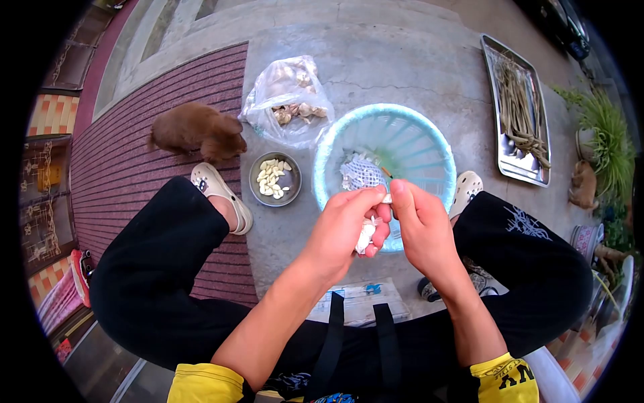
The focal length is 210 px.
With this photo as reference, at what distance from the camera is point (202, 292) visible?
60.4 cm

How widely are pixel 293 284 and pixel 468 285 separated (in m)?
0.191

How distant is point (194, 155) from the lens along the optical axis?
54.3cm

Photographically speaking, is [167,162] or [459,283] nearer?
[459,283]

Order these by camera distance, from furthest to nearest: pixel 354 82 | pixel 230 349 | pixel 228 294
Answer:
pixel 228 294 → pixel 354 82 → pixel 230 349

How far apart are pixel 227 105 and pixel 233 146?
0.240 meters

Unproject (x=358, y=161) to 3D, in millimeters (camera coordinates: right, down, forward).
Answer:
(56, -103, 465)

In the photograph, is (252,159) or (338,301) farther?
(252,159)

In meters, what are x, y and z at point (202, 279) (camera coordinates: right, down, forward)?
(-0.470, 0.264, 0.594)

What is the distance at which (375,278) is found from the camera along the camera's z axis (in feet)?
1.934

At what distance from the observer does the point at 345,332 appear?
317mm

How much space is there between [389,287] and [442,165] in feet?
1.205

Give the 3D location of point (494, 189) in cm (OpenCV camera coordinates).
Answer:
(56.2, -5.7, 56.6)

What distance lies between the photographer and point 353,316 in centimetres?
43.2

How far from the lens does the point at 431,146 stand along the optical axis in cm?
34.0

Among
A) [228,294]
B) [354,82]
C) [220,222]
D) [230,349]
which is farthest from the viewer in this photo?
[228,294]

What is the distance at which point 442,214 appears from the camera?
0.193 metres

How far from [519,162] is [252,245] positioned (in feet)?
3.425

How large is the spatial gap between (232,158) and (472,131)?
0.755 metres

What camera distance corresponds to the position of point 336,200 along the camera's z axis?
0.715ft

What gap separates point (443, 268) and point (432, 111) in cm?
52.1

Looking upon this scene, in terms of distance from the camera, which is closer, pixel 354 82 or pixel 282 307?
pixel 282 307

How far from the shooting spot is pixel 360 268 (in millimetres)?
582
